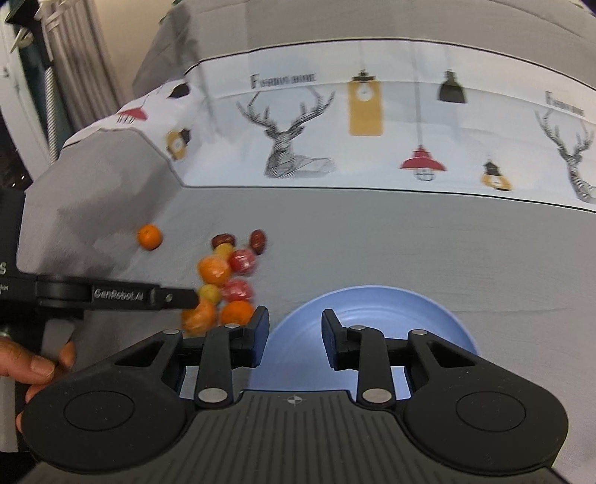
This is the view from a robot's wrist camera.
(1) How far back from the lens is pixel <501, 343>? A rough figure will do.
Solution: 21 cm.
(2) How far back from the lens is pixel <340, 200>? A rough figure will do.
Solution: 40 cm.
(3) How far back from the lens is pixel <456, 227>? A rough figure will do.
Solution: 33 cm.
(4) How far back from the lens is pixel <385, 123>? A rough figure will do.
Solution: 45 cm.
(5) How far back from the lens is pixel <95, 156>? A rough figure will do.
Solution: 33 cm.
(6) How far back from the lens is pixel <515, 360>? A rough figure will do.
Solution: 19 cm.
